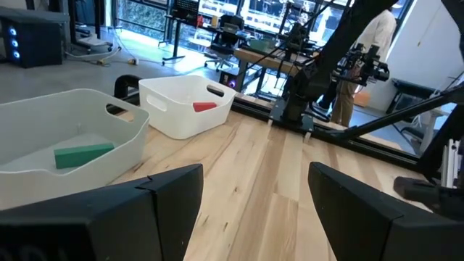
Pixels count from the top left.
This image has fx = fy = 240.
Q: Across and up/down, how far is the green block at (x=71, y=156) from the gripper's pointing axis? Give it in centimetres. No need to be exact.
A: To center the green block at (x=71, y=156) on the tool axis, the gripper moves 23 centimetres left and 8 centimetres down.
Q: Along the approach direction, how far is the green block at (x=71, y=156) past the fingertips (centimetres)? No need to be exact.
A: That'd be 19 centimetres.
